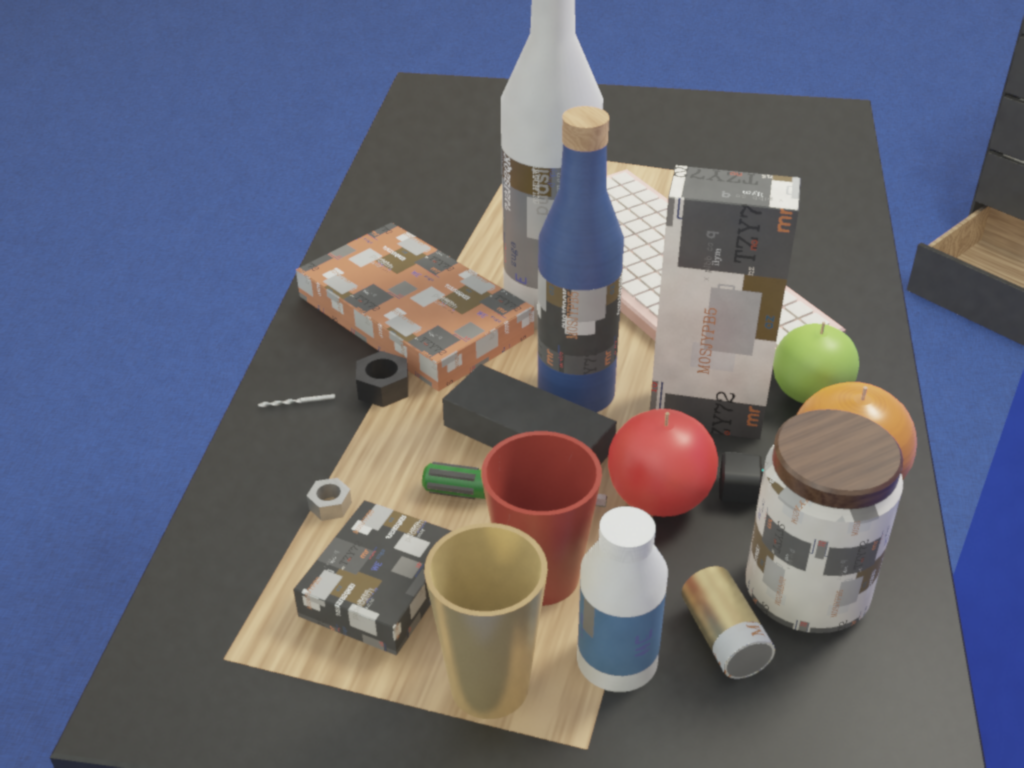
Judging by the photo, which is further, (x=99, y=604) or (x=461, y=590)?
(x=99, y=604)

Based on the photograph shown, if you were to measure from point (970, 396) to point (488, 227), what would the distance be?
52.83 inches

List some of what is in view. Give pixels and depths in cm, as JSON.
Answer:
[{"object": "plug", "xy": [740, 477], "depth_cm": 81.2}, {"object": "bottle", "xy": [580, 271], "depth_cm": 81.5}]

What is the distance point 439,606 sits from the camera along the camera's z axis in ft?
2.08

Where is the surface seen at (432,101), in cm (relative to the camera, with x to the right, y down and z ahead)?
(-8.6, -30.6, 129.9)

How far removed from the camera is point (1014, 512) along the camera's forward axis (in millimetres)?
1484

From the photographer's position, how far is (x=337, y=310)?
981mm

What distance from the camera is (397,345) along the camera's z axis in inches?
36.78

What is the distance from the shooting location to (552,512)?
0.69 meters

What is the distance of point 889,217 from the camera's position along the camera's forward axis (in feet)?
3.64

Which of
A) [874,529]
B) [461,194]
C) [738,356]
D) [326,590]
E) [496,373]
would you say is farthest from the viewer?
[461,194]

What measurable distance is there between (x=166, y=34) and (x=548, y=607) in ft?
9.88

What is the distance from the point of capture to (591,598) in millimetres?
669

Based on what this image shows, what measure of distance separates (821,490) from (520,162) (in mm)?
359

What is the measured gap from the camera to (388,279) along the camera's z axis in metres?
0.99

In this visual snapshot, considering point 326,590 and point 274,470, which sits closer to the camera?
point 326,590

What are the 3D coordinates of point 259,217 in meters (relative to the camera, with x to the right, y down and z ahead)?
(-0.552, -0.364, 2.618)

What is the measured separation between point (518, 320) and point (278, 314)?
0.678 feet
